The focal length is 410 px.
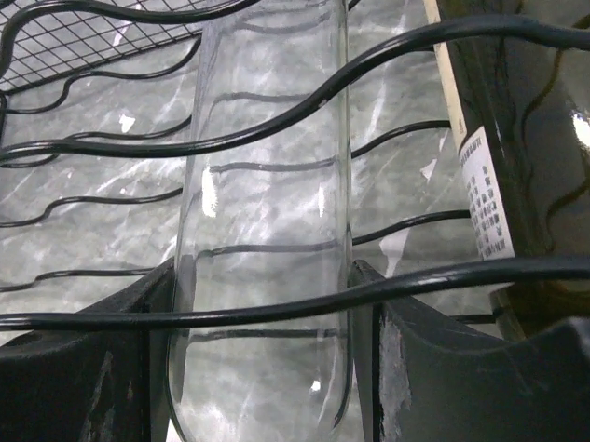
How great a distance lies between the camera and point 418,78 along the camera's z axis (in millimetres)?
202

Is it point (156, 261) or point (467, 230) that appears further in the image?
point (156, 261)

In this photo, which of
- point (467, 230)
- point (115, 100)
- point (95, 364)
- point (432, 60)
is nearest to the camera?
point (95, 364)

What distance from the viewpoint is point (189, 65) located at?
249 millimetres

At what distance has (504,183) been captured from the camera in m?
0.117

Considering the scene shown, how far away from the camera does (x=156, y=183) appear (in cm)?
22.8

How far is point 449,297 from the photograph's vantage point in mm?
168

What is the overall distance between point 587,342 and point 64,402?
66 millimetres

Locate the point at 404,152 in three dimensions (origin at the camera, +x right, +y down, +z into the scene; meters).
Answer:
(0.052, -0.033, 0.193)

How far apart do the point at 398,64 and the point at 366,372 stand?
16.4cm

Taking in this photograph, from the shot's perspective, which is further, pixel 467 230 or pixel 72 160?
pixel 72 160

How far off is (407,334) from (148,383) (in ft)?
0.202

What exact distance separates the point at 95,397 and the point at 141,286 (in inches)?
1.80

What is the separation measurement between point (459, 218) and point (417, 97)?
6.5 cm

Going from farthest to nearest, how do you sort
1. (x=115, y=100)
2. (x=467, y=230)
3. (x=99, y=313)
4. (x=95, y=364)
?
(x=115, y=100) > (x=467, y=230) > (x=99, y=313) > (x=95, y=364)

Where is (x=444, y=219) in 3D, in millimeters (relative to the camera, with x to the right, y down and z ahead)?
(65, -1, 178)

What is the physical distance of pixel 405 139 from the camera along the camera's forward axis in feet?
0.638

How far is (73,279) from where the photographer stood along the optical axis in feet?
0.736

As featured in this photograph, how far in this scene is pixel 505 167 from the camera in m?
0.118

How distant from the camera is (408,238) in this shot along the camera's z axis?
0.180 metres

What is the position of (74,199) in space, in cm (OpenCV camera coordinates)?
(-13.4, -1.3, 24.0)

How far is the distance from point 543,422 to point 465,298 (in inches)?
5.38

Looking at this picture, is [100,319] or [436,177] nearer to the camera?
[100,319]
